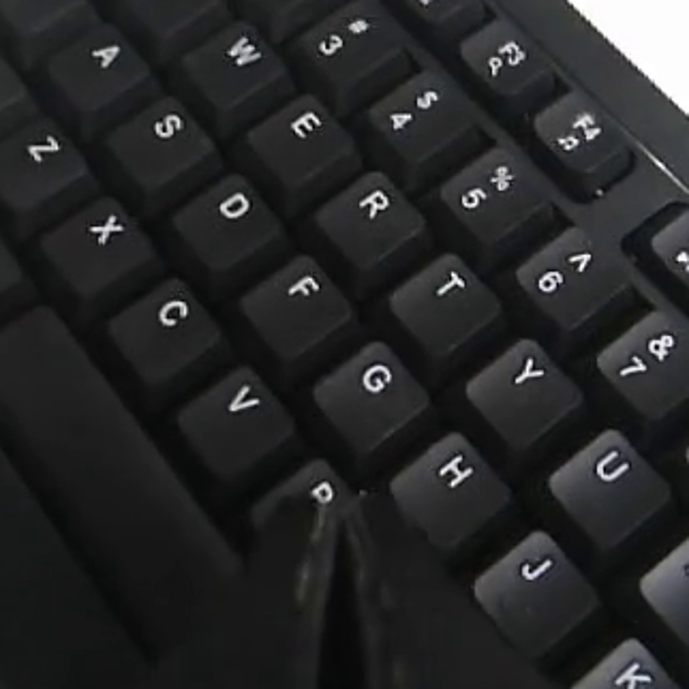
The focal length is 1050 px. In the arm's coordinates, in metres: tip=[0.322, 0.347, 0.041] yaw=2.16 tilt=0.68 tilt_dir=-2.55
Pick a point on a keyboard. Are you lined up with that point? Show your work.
Keyboard: at (180, 197)
Going straight down, the gripper lands at: (329, 640)
Gap right in the image ≈ -0.026 m
Gap up in the image ≈ 0.073 m
Image right, in the arm's axes = (cos(yaw), sin(yaw)) = (cos(2.16), sin(2.16)) = (-0.556, 0.831)
Image up, in the arm's axes = (-sin(yaw), cos(yaw)) = (-0.831, -0.556)
Move = gap right × image right + gap up × image up = -0.026 × (-0.556, 0.831) + 0.073 × (-0.831, -0.556) = (-0.046, -0.062) m
Goal = tip + move = (0.322, 0.347) + (-0.046, -0.062) = (0.276, 0.285) m
Length of the move = √((-0.046)² + (-0.062)²) = 0.077 m
Lined up (within 0.02 m)? 0.077 ≥ 0.02, so no
